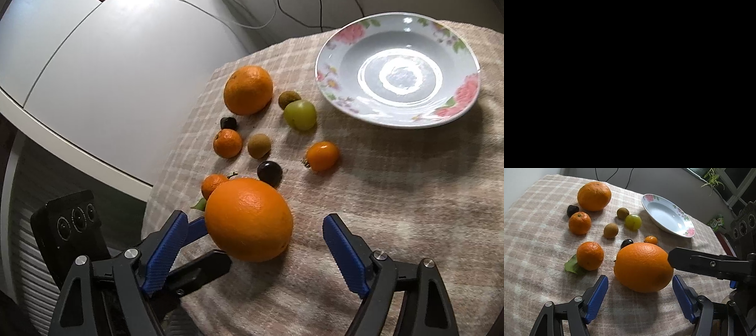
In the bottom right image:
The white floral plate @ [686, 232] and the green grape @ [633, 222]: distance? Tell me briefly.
The distance of the white floral plate @ [686, 232] from the green grape @ [633, 222] is about 6.4in.
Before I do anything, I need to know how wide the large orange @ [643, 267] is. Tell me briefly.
The width across the large orange @ [643, 267] works out to 2.8in.
